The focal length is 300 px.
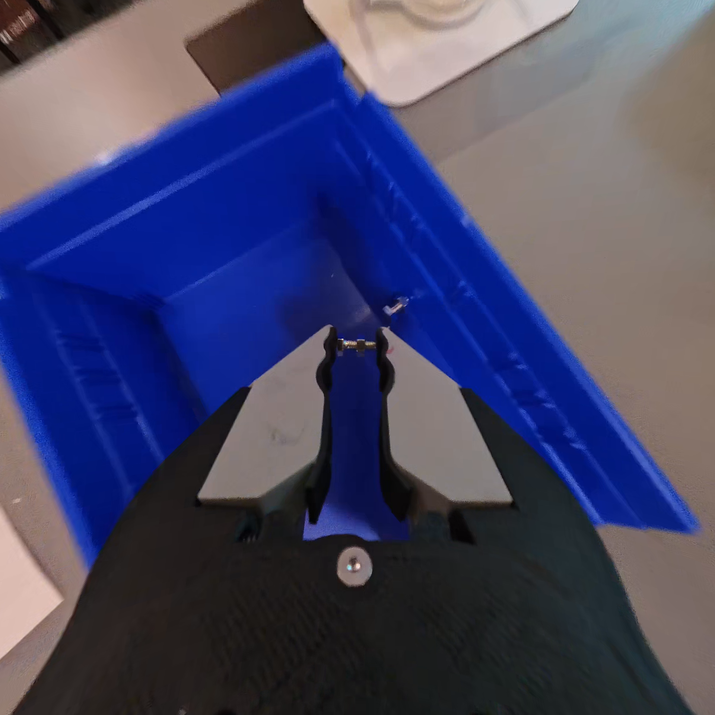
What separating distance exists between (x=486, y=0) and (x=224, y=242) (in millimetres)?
337

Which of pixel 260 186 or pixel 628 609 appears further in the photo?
pixel 260 186

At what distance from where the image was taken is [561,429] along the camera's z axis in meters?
0.154

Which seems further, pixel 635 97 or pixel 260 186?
pixel 635 97

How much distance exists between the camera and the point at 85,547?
0.121 metres

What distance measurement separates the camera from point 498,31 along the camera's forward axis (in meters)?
0.275

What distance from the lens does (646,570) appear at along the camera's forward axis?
0.208 metres

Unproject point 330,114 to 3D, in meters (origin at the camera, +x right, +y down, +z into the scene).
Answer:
(-0.016, -0.147, 0.181)

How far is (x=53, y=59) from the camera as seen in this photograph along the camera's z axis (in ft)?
0.929

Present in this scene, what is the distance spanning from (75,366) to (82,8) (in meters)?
2.039

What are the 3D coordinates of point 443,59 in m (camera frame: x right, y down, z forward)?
(0.078, -0.270, 0.272)

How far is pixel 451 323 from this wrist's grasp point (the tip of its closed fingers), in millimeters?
73

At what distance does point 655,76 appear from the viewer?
0.269m

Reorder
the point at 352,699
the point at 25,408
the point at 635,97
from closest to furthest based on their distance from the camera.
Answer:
the point at 352,699, the point at 25,408, the point at 635,97

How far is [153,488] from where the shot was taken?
0.215 feet

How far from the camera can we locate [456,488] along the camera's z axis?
0.217 feet

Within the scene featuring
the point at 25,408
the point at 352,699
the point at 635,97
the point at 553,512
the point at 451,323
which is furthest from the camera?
the point at 635,97

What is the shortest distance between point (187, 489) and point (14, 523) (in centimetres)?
27.7

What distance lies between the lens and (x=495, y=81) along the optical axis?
271mm

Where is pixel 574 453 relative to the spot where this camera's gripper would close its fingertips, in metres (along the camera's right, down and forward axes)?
(0.112, 0.064, 0.002)

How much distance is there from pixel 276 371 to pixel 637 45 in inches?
17.38

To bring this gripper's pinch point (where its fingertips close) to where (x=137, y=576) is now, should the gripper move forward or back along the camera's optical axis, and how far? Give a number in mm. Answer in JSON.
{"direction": "back", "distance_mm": 101}

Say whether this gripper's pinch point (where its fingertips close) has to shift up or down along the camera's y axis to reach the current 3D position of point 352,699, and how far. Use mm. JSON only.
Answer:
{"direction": "down", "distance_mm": 57}

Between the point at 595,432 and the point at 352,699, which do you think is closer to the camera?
the point at 352,699

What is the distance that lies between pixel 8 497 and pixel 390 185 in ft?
1.134

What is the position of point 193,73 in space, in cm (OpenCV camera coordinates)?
(-15.2, -26.3, 27.8)

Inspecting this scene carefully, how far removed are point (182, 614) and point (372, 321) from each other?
0.207 metres
